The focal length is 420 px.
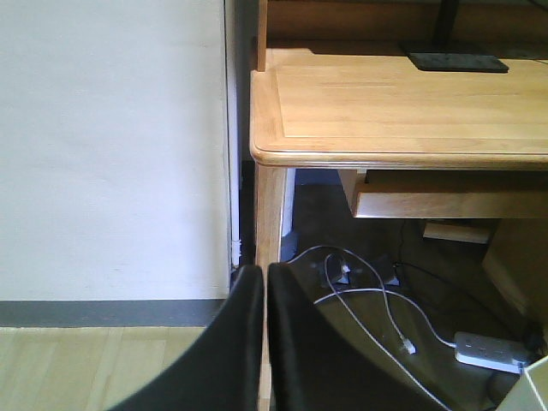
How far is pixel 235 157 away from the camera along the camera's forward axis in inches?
36.52

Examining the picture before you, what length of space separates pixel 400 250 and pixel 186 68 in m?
1.032

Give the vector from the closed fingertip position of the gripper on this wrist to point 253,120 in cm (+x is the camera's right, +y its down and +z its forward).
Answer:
(-1.6, -12.5, 47.6)

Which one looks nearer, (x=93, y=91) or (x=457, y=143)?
(x=457, y=143)

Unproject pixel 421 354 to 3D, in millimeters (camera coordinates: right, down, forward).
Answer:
(423, 450, 1151)

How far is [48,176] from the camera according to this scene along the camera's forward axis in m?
0.890

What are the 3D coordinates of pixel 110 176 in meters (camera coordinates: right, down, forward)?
(-0.323, -0.023, 0.896)

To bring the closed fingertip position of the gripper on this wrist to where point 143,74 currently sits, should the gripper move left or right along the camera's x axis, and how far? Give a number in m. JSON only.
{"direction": "left", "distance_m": 0.220}

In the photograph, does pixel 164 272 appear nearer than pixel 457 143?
No

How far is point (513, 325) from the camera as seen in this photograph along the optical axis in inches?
48.41

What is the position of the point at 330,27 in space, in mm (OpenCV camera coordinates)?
(148, -356, 947)

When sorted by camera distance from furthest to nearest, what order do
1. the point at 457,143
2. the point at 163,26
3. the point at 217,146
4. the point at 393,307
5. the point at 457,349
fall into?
the point at 393,307 → the point at 457,349 → the point at 217,146 → the point at 163,26 → the point at 457,143

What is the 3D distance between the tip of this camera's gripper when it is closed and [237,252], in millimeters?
1073

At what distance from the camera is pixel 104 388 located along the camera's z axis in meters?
1.015

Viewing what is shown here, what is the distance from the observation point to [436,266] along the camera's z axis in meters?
1.418

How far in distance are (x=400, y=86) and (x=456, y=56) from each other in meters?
0.216

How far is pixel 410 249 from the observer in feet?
4.863

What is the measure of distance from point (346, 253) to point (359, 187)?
91.0cm

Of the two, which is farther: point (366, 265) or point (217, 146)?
point (366, 265)

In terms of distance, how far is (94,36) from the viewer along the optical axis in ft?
2.401

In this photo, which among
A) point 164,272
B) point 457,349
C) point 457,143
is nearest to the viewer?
point 457,143

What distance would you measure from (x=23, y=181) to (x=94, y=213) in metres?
0.154

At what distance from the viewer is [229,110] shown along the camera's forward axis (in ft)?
2.760

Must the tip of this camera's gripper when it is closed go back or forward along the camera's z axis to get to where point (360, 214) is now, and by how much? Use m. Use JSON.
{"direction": "forward", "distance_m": 0.469}

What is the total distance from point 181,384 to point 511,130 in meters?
0.658

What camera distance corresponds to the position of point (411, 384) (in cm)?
107.8

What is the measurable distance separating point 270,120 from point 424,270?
1.017 meters
